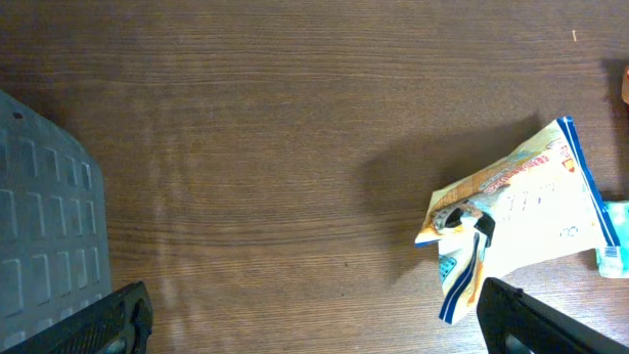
[INFO] 3D distance between the surface at [302, 225] and the surface at [448, 83]: 0.22 m
[INFO] the surface at [78, 108] to the surface at [261, 153] dist: 0.18 m
[INFO] lens-to-surface at [223, 52] distance: 0.34 m
[INFO] the surface at [261, 153] observed depth: 0.33 m
[INFO] the surface at [200, 18] distance from viewpoint: 0.34 m
[INFO] estimated depth of the surface at [448, 83]: 0.36 m
